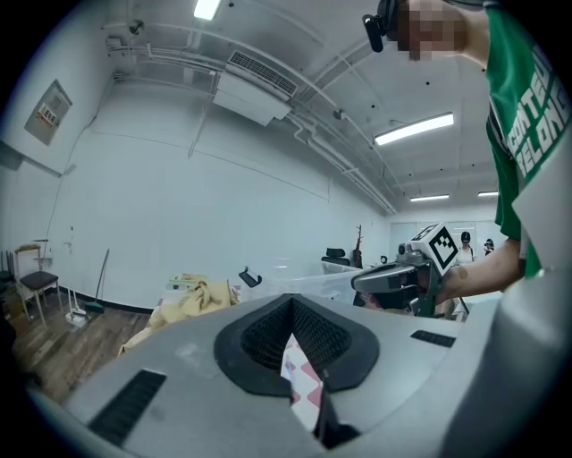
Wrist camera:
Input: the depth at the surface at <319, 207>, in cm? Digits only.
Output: 268.1
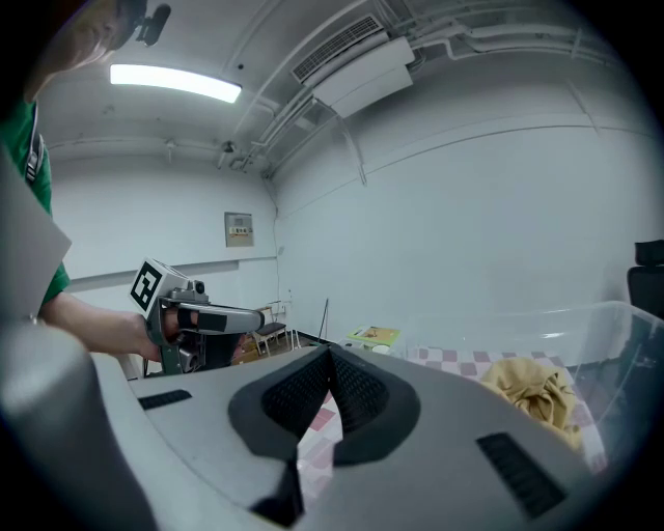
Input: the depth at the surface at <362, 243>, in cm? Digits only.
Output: 167.6
